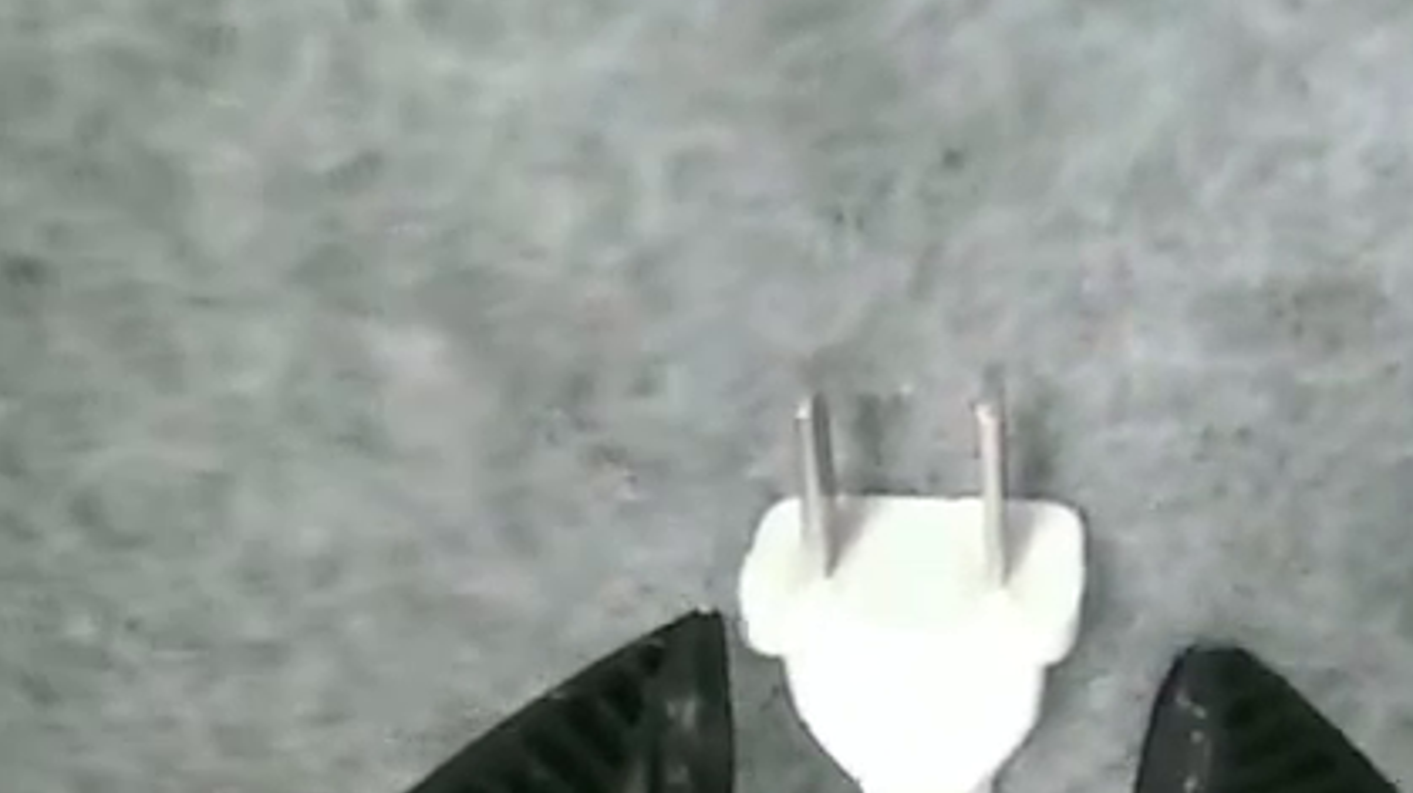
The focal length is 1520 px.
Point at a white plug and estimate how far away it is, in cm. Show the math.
Position in the image: (918, 615)
Edges: (739, 590), (1040, 689)
Span in pixels = sqrt((1040 - 739)^2 + (689 - 590)^2) = 317 px
True span: about 2.4 cm
Distance from the camera = focal length * true span / span in pixels = 1520 * 2.4 / 317 = 11.5 cm
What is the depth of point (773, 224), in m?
0.110
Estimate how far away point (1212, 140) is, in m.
0.103
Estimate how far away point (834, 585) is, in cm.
11.3
